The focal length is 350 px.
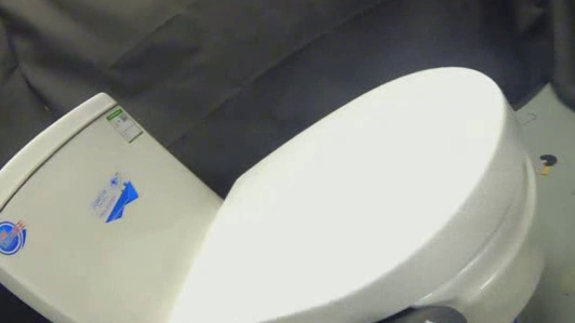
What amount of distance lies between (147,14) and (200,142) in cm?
53.7

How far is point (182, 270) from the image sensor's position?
1.404 feet

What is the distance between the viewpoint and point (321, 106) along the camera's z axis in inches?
41.05

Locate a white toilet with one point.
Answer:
(445,317)

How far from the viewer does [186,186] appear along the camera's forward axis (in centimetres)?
52.7

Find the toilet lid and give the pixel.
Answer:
[359, 203]

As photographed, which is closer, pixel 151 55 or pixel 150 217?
pixel 150 217

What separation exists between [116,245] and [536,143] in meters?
0.947

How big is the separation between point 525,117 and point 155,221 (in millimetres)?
988

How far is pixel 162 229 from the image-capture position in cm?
44.7

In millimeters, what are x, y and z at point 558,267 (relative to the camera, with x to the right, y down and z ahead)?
(462, 203, 455)

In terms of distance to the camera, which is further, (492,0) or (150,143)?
(492,0)

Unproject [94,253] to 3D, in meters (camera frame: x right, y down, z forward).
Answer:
(-0.232, 0.105, 0.355)

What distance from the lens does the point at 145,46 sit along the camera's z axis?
1.044 meters

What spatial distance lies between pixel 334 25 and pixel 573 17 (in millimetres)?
720

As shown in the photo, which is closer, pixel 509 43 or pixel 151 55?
pixel 509 43

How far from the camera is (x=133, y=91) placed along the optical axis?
1096 mm

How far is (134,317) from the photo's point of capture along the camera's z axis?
0.341m

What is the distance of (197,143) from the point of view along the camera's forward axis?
1.137 meters
